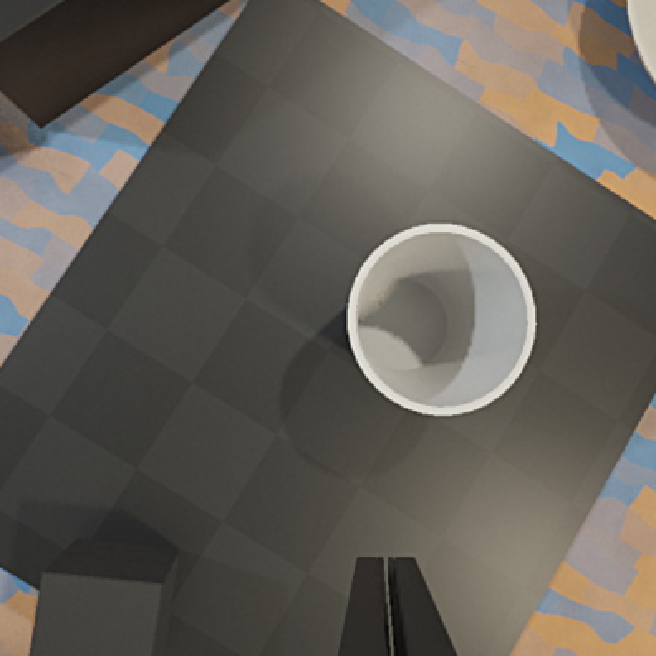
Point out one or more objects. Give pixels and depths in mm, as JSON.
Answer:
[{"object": "block", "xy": [101, 623], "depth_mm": 285}, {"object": "cup", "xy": [441, 318], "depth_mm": 347}]

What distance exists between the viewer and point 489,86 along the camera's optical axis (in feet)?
1.176

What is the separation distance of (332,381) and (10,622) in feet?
0.634

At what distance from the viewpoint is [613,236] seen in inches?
14.15

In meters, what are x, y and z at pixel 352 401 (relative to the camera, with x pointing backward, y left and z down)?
(-0.346, -0.012, 0.038)

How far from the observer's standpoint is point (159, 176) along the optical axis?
0.341m

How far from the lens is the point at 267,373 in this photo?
34.3 centimetres

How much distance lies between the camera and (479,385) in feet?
0.910

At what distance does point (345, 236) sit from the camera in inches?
13.69

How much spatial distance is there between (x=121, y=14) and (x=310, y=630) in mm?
305

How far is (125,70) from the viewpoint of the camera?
34.1cm

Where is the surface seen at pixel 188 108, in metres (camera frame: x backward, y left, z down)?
(-0.343, 0.072, -0.113)

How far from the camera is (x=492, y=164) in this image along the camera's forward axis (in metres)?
0.355
